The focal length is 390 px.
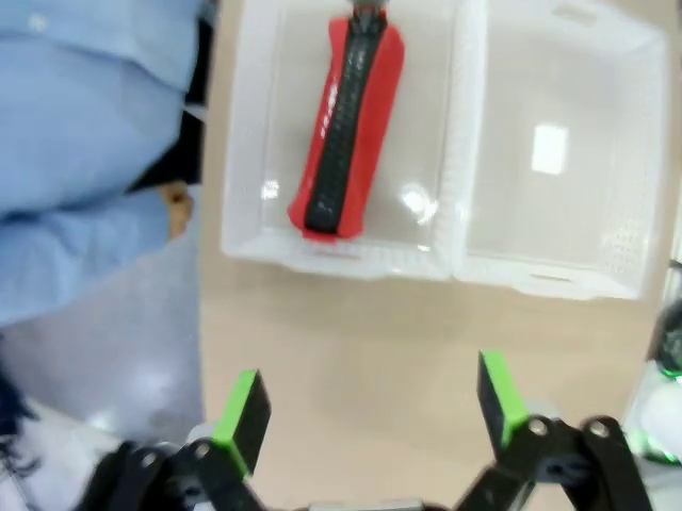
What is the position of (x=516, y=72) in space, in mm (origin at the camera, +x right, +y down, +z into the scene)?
(186, -203, 354)

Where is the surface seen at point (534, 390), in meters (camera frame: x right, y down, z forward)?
(0.240, 0.162, 0.429)

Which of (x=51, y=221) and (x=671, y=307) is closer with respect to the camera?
(x=51, y=221)

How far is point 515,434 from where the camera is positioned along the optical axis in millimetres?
92

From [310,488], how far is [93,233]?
0.45m

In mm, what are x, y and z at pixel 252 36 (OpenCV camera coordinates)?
(-85, -209, 311)

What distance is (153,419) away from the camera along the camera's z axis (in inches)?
63.56

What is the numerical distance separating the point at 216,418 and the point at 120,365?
1.43m

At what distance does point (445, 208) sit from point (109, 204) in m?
0.40

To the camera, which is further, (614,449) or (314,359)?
(314,359)

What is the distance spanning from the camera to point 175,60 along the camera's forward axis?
15.31 inches

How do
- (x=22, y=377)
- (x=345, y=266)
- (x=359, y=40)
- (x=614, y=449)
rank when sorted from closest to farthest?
(x=614, y=449)
(x=359, y=40)
(x=345, y=266)
(x=22, y=377)

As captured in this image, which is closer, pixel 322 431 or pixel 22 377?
pixel 322 431

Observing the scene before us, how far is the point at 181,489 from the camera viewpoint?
0.288 ft

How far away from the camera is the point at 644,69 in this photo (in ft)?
0.95

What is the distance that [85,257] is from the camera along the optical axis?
1.263 ft

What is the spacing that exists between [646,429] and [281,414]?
0.66m

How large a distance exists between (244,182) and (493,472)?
0.34 m

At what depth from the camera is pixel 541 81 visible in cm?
35.3

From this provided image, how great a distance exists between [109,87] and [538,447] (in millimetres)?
429

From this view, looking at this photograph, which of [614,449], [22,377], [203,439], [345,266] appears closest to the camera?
[614,449]

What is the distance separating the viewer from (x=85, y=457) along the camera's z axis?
5.765 feet

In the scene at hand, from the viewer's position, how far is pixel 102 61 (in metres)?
0.28
